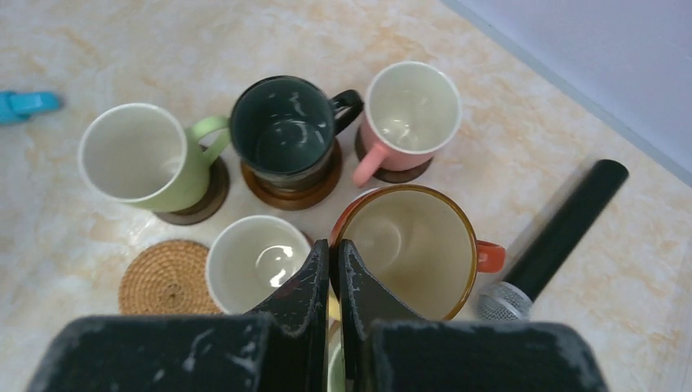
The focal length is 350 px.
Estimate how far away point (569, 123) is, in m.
0.423
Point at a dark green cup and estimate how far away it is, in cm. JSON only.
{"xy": [286, 122], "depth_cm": 35.6}
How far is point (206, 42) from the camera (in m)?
0.410
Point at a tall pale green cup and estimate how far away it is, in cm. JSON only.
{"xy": [145, 162], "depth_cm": 33.1}
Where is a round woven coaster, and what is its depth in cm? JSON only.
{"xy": [164, 282], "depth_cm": 35.6}
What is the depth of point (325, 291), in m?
0.094
